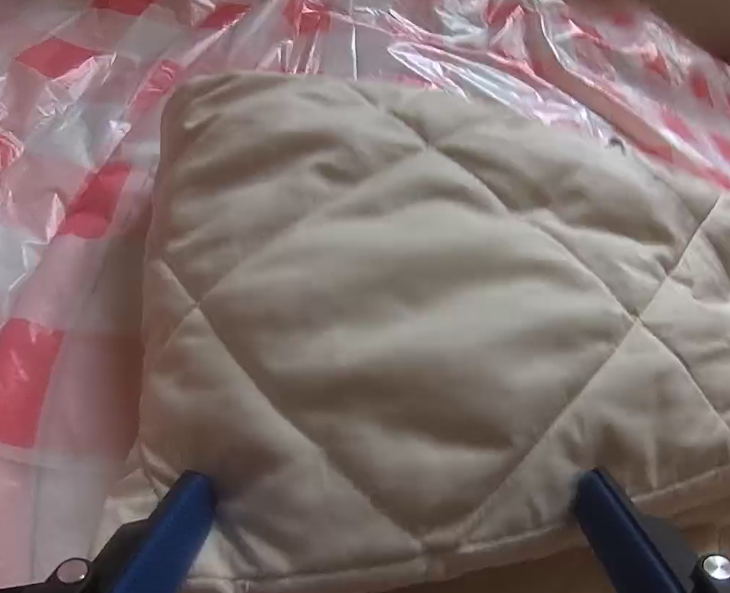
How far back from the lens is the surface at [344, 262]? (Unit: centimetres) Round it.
11 cm

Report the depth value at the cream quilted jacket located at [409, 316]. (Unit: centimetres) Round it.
11 cm

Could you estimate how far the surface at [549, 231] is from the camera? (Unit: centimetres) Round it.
13 cm

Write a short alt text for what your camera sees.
A beige quilted fabric item lies on a shiny red-and-white checked plastic cover, with two gripper fingers at the bottom edge.

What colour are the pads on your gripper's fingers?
The pads on my gripper's fingers are dark blue.

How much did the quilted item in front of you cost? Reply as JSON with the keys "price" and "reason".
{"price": null, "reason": "I can't tell the price from the photo, as no price tag is visible."}

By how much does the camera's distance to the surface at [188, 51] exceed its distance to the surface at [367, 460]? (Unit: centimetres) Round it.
19 cm

